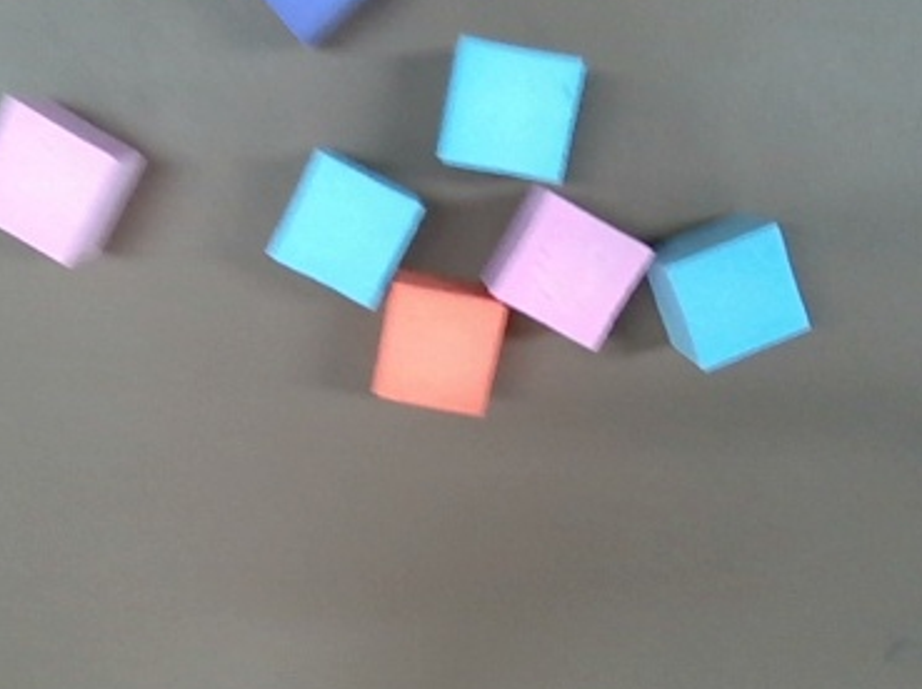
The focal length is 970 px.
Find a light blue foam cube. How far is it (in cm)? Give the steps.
Position in the image: (723, 283)
Edges: (704, 224), (749, 354)
Span in pixels = √((749 - 704)² + (354 - 224)²) = 138 px
True span ≈ 7.6 cm
Depth = focal length · true span / span in pixels = 970 · 7.6 / 138 = 53.4 cm
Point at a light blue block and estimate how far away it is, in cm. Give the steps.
Position in the image: (346, 228)
Edges: (290, 199), (402, 255)
Span in pixels = √((402 - 290)² + (255 - 199)²) = 125 px
True span ≈ 6.3 cm
Depth = focal length · true span / span in pixels = 970 · 6.3 / 125 = 48.9 cm
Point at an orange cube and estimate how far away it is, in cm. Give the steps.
Position in the image: (441, 340)
Edges: (428, 405), (452, 280)
Span in pixels = √((452 - 428)² + (405 - 280)²) = 127 px
True span ≈ 6.8 cm
Depth = focal length · true span / span in pixels = 970 · 6.8 / 127 = 51.9 cm
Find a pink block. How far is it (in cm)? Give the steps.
Position in the image: (563, 265)
Edges: (537, 319), (595, 217)
Span in pixels = √((595 - 537)² + (319 - 217)²) = 117 px
True span ≈ 5.9 cm
Depth = focal length · true span / span in pixels = 970 · 5.9 / 117 = 48.9 cm
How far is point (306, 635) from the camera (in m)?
0.63
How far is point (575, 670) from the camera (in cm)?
63.4
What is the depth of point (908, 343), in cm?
56.9
